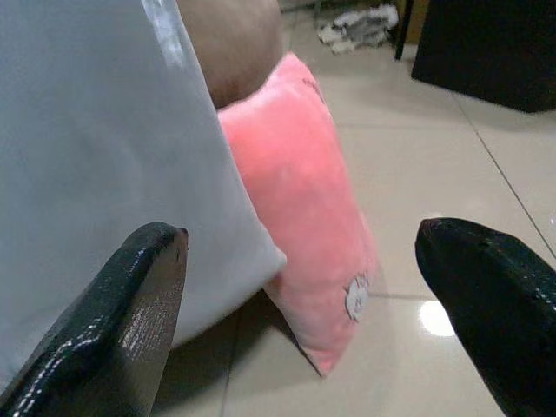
the surface at 158,292 range from camera: 7.7 cm
lens-to-surface at 440,224 distance: 9.1 cm
the surface at 268,145 camera distance: 36.1 cm
extra camera distance the surface at 230,213 compared to the surface at 142,147: 6.3 cm
